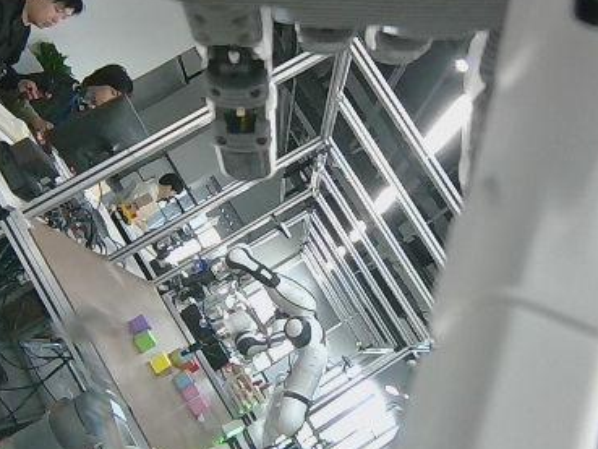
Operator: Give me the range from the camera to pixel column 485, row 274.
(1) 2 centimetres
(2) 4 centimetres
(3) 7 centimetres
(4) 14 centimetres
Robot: 3
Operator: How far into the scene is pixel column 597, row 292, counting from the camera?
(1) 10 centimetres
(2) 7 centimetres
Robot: 2
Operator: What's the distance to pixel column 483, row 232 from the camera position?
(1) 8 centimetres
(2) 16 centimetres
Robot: 1
